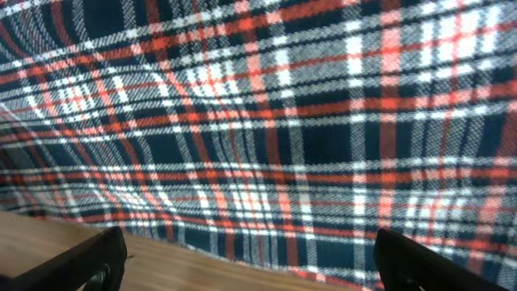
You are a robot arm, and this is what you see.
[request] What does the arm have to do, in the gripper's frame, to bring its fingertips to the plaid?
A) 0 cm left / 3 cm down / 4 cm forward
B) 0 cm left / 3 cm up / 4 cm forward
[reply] B
